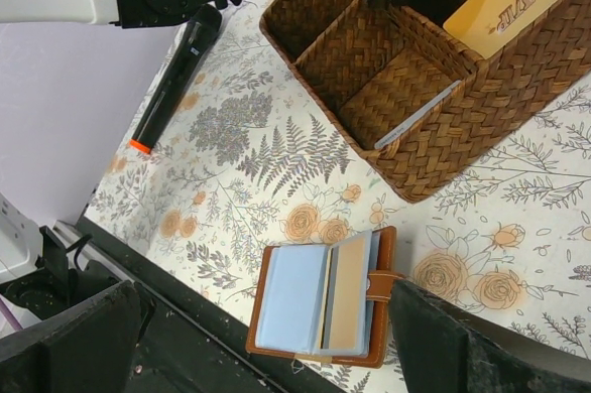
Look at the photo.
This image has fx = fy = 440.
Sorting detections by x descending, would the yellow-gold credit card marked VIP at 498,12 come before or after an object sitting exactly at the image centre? before
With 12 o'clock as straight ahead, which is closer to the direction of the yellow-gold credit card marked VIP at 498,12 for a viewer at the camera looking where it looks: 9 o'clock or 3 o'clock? 3 o'clock
